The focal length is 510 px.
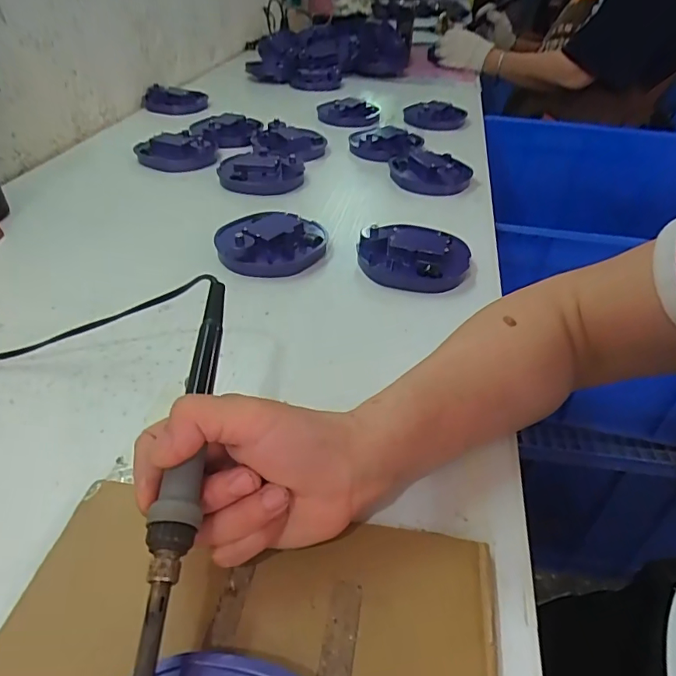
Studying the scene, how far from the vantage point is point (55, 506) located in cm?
28.9

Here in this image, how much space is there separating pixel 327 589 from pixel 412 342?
0.726 ft

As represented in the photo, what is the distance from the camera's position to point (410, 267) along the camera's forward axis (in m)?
0.479

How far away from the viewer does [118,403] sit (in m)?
0.352

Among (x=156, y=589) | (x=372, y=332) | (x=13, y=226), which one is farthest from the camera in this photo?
(x=13, y=226)

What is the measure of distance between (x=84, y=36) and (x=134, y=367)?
0.705m

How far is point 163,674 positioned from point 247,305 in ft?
0.944

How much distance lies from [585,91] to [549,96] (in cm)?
7.5

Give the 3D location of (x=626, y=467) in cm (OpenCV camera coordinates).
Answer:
(46.4, 20.9, 81.3)

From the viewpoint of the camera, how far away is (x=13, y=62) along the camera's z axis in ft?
2.018

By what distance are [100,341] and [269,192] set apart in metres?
0.313

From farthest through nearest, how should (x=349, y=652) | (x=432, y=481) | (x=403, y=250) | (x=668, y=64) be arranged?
(x=668, y=64), (x=403, y=250), (x=432, y=481), (x=349, y=652)

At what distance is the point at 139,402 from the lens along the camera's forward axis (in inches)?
13.93

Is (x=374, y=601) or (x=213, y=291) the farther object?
(x=213, y=291)

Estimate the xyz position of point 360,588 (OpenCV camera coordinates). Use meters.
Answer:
(0.011, 0.125, 0.253)

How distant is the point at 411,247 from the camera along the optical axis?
490mm

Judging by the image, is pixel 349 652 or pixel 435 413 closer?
pixel 349 652

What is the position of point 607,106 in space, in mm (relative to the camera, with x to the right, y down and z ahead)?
(601, -516, 1126)

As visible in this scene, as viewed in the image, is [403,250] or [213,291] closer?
[213,291]

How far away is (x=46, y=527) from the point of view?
28.1cm

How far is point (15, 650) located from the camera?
226 mm

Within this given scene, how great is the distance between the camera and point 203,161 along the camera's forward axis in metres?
0.698

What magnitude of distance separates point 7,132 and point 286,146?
1.128ft
